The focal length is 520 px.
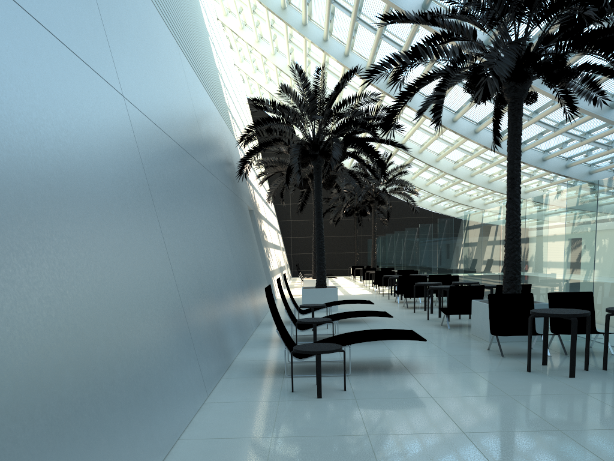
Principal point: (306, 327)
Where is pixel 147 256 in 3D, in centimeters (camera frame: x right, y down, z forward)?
(-149, -67, 489)

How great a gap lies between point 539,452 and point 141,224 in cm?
397

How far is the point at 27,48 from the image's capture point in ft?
11.1

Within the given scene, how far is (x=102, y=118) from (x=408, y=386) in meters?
4.18

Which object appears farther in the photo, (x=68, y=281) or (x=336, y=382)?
(x=336, y=382)

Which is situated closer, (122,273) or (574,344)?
(122,273)

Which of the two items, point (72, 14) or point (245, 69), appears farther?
point (245, 69)

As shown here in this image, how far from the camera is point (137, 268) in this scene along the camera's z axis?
4.49 metres

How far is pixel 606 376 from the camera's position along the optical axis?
20.7 feet

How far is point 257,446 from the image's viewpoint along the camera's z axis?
4260 mm

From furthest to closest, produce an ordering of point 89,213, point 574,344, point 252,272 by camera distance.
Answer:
point 252,272, point 574,344, point 89,213

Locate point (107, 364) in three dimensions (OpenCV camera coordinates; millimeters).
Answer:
(-1311, 241, 3428)

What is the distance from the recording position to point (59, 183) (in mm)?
3385

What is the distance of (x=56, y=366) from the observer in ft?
9.18

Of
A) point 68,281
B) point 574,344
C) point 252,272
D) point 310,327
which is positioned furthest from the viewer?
point 252,272

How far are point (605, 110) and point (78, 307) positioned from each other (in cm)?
1562

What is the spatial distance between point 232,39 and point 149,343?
28486 mm

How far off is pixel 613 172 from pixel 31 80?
2224cm

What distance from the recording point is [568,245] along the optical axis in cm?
868

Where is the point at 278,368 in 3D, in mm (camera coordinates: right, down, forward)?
(-394, 566, 7225)

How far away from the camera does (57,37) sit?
13.0ft

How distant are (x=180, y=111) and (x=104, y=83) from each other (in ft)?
13.0

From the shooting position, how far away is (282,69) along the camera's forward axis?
25.6m
